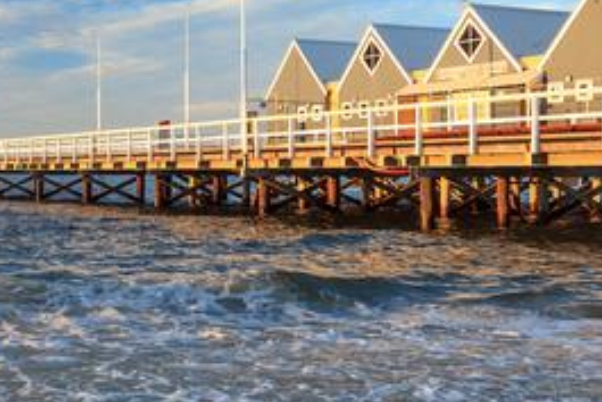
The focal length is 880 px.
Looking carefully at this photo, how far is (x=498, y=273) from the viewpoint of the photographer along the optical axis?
42.9ft

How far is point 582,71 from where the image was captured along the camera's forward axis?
106ft

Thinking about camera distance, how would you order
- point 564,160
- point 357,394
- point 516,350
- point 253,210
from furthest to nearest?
point 253,210, point 564,160, point 516,350, point 357,394

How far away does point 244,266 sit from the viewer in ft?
45.2

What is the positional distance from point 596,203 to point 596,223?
238cm

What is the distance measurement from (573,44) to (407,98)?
7699 millimetres

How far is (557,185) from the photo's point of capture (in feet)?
71.3

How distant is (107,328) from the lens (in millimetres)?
8771

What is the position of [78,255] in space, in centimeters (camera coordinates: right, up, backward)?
(-406, -101, -1583)

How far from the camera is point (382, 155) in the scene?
2177 centimetres

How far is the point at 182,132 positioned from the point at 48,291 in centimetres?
2085

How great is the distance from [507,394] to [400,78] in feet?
110

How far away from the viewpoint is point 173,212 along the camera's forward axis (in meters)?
30.9

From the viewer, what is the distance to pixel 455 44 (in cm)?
3677

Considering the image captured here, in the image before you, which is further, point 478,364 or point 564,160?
point 564,160

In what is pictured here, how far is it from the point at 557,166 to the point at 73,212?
62.8 feet

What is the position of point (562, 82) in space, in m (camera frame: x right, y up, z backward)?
(9.15, 4.25, -32.53)

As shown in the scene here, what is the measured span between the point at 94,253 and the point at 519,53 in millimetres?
23961

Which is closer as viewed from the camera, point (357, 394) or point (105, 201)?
point (357, 394)

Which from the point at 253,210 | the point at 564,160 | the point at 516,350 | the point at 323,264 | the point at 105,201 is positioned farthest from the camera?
the point at 105,201

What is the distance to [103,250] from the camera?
1674 centimetres

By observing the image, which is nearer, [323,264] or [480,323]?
[480,323]

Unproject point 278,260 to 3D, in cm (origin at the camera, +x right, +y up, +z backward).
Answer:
(-41, -98, -1499)
